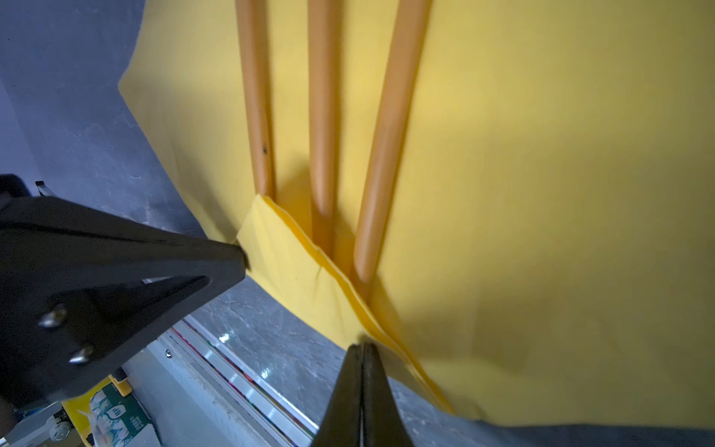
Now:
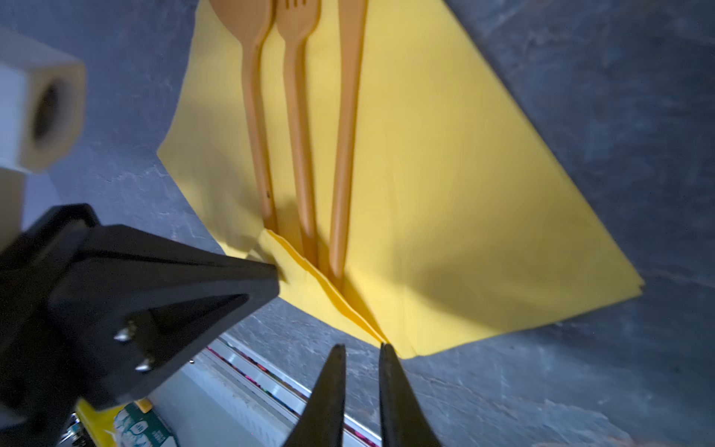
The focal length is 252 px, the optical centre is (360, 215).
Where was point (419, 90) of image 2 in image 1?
out of view
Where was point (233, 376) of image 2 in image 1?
[214, 379]
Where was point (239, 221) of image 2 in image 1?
[224, 191]
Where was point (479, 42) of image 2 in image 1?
out of view
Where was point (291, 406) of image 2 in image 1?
[281, 427]
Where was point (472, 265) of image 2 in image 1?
[641, 292]
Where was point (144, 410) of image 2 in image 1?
[123, 393]
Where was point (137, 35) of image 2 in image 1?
out of view
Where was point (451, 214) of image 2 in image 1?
[618, 192]
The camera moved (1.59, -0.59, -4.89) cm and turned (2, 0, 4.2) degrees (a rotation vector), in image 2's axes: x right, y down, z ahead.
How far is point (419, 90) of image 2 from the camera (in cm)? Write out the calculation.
Same point in image 1: out of view, so can't triangulate
Depth ~ 9.2 cm
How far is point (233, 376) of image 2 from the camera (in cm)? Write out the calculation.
Same point in image 1: (214, 379)
Lens distortion: small, but non-square pixels can throw off triangulation
Depth ~ 27.3 cm
